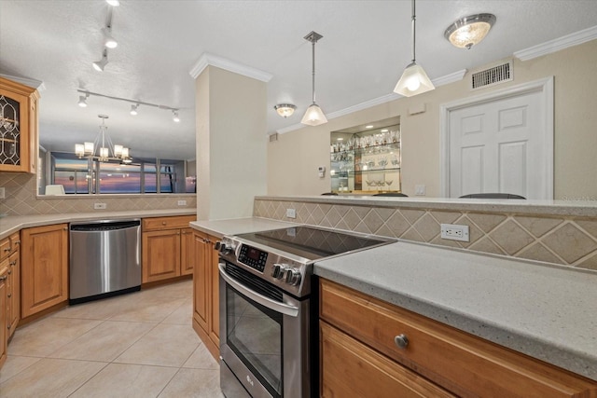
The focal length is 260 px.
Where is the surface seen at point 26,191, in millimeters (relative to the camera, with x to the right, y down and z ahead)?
(-2984, -82, 2891)

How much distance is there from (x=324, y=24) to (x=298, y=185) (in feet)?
10.4

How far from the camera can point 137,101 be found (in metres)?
3.62

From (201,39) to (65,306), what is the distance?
9.57 ft

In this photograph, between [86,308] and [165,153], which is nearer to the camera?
[86,308]

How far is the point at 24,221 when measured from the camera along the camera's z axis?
7.88ft

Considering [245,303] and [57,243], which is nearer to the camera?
[245,303]

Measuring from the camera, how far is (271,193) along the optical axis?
5.73 m

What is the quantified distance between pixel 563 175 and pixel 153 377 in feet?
11.7

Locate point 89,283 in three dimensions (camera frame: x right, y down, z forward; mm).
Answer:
(-2188, 887, 2752)

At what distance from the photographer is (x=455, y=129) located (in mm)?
2963

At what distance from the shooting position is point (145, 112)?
428 centimetres

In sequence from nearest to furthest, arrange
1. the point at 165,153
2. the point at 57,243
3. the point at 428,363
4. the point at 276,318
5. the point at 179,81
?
1. the point at 428,363
2. the point at 276,318
3. the point at 57,243
4. the point at 179,81
5. the point at 165,153

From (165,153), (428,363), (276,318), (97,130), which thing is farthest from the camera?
(165,153)

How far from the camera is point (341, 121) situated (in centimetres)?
417

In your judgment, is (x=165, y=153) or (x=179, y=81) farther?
(x=165, y=153)

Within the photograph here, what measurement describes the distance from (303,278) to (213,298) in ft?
3.65

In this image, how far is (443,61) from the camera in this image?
2633 millimetres

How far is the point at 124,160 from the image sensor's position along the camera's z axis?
17.5ft

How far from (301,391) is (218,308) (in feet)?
3.06

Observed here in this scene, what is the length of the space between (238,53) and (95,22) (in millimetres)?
1048

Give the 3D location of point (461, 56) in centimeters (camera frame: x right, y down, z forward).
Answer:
(157, -137, 254)

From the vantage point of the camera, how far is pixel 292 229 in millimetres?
1815
